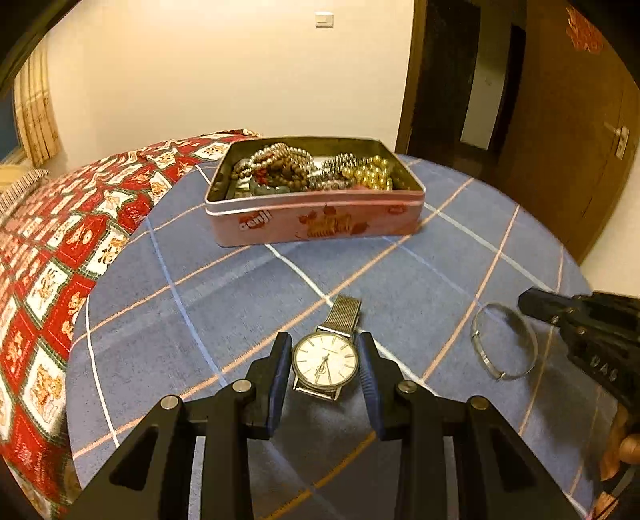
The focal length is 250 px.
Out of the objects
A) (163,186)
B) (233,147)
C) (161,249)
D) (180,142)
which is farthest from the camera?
(180,142)

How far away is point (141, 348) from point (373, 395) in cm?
15.8

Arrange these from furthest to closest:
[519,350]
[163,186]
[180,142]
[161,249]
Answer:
1. [180,142]
2. [163,186]
3. [161,249]
4. [519,350]

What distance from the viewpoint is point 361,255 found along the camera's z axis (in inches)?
8.25

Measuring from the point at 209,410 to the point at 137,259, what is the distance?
202mm

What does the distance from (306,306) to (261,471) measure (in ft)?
0.373

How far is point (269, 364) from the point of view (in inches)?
3.52

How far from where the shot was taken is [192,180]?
0.909 feet

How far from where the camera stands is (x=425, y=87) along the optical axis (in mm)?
1969

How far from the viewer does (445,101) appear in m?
2.047

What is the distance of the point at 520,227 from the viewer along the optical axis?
0.250 m

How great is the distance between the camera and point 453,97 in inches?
77.91

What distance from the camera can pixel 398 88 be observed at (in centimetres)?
96.5

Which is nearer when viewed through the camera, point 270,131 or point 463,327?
point 463,327

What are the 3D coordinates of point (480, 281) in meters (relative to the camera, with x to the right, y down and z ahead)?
(0.145, 0.006, 0.193)

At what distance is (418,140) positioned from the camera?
2.391 meters

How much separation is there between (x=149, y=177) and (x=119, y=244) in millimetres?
149

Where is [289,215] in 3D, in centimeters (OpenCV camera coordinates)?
(-2.7, -4.9, 19.7)

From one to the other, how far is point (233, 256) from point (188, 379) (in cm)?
11.0

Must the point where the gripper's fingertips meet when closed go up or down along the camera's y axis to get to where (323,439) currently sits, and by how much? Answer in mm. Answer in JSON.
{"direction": "down", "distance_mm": 55}

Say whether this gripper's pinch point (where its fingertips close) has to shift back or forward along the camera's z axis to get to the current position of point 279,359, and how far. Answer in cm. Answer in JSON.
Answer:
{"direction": "back", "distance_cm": 3.8}

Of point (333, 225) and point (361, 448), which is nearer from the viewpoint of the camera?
point (361, 448)

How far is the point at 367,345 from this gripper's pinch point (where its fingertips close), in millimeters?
34

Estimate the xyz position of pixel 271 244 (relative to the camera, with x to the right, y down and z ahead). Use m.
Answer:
(-0.046, -0.028, 0.216)

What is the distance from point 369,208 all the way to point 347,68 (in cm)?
123.9

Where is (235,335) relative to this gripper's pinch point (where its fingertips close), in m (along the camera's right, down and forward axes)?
(-0.058, 0.005, 0.024)

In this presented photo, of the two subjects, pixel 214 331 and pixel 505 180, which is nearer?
pixel 214 331
